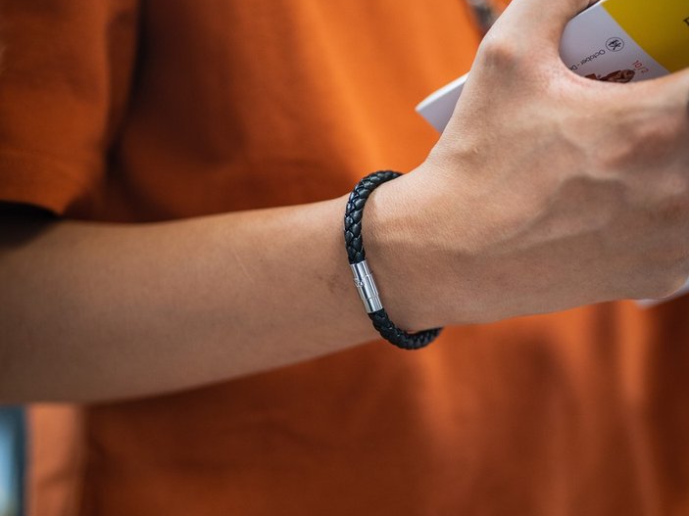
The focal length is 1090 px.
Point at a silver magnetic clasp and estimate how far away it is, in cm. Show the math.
Location: (367, 286)
Edges: (358, 262), (374, 310)
Size in the image = √((374 − 358)² + (310 − 262)²) = 51 px
Real size ≈ 2.0 cm
Depth = focal length × real size / size in the image = 1090 × 2.0 / 51 = 42.7 cm
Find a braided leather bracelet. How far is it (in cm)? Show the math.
Location: (365, 269)
Edges: (355, 187), (396, 346)
Size in the image = √((396 − 355)² + (346 − 187)²) = 164 px
Real size ≈ 6.3 cm
Depth = focal length × real size / size in the image = 1090 × 6.3 / 164 = 41.9 cm
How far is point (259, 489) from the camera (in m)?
0.50
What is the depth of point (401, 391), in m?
0.51
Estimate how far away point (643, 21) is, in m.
0.38
